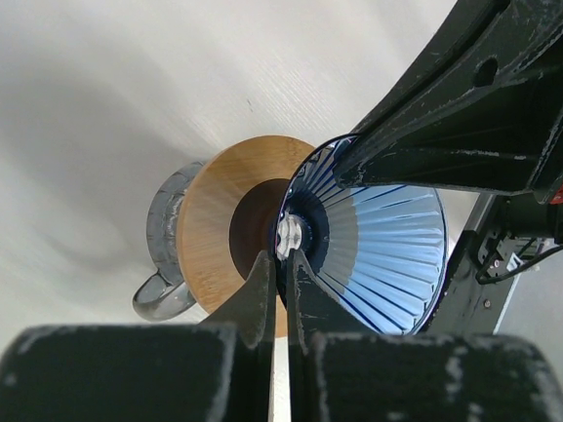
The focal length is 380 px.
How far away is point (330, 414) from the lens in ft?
0.100

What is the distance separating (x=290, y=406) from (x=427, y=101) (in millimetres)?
113

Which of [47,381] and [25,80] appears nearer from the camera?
[47,381]

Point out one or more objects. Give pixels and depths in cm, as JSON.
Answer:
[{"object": "dripper", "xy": [387, 249], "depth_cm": 19.3}]

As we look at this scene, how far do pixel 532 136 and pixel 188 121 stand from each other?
23.7 cm

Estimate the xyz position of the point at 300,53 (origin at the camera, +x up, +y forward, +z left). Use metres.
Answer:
(0.149, 0.360, -0.018)

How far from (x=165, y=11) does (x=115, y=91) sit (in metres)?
0.076

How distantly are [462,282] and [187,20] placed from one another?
433 millimetres

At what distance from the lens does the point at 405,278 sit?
18.6cm

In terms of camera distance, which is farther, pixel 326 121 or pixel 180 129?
pixel 326 121

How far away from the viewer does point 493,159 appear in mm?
151

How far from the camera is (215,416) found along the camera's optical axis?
3.2 centimetres

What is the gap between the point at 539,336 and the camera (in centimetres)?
58.7

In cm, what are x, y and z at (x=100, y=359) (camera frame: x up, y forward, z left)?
(-1.3, 3.3, 1.6)

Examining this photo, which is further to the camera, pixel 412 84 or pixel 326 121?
pixel 326 121

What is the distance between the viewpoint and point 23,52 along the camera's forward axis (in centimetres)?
24.7

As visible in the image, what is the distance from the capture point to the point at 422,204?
0.185 m

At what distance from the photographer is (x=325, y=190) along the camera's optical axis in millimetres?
191
